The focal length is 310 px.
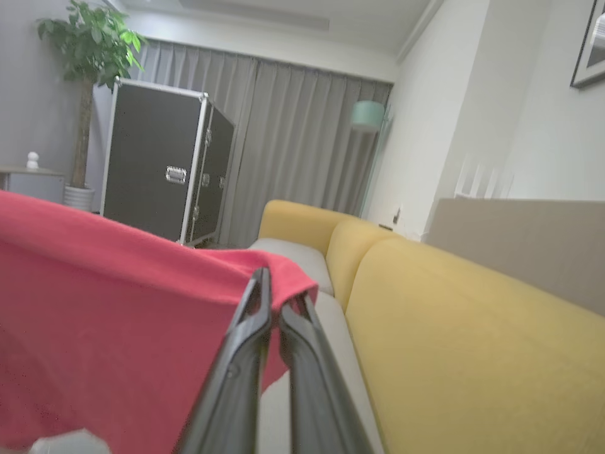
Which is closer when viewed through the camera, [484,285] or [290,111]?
[484,285]

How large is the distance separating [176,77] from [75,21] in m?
1.02

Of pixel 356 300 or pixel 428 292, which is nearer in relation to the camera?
pixel 428 292

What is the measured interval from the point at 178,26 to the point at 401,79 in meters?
2.33

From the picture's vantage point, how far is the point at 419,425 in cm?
52.9

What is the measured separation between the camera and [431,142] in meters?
1.83

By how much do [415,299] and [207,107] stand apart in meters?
2.10

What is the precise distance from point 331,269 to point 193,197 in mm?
1229

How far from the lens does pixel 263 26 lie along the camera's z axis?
10.691 ft

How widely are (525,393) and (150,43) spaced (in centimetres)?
414.9

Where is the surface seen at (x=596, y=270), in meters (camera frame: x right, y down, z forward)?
(0.606, 0.090, 0.668)

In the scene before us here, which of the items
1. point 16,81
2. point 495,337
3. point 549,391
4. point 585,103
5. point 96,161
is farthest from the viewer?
point 96,161

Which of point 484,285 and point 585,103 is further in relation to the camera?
point 585,103

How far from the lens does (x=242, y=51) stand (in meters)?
3.28

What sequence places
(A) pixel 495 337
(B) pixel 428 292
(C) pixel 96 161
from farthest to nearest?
(C) pixel 96 161 > (B) pixel 428 292 > (A) pixel 495 337

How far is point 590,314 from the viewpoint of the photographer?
476mm

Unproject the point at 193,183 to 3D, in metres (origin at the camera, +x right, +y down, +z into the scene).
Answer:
(-0.831, -0.334, 2.323)

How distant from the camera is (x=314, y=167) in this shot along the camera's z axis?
343.6cm

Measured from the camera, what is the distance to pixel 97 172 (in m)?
3.19

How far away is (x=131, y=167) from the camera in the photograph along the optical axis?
2305 mm

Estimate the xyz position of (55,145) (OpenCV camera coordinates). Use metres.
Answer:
(-2.269, -0.760, 2.672)

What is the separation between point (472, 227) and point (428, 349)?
0.76 meters

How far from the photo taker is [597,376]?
13.10 inches
